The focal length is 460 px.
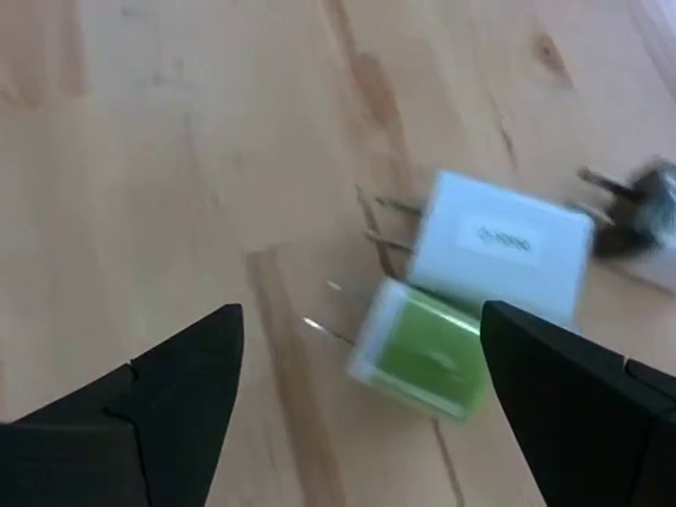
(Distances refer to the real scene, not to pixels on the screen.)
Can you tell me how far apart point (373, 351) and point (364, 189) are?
64mm

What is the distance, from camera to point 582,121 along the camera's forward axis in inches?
6.43

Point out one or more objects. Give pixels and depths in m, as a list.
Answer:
- green charger (426, 349): 0.118 m
- white charger (502, 252): 0.129 m

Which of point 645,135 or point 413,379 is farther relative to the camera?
point 645,135

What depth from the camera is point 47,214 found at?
16.3 centimetres

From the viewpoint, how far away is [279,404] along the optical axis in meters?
0.144

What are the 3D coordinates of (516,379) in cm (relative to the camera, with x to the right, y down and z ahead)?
(3.6, 2.5, 9.2)

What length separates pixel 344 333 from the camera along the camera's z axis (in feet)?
0.487

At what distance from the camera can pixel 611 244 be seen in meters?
0.141

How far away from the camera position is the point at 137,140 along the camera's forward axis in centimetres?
16.9

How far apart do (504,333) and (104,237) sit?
135 mm

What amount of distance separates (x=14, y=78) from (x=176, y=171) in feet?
0.268

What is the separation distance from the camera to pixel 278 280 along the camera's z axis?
15.4cm

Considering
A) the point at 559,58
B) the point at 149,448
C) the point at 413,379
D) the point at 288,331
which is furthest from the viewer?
the point at 559,58

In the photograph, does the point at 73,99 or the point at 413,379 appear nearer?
the point at 413,379

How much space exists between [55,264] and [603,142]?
7.77 inches

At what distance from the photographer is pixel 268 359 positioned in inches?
5.80

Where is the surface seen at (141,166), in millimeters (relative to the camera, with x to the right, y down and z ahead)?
(-72, -32, 166)
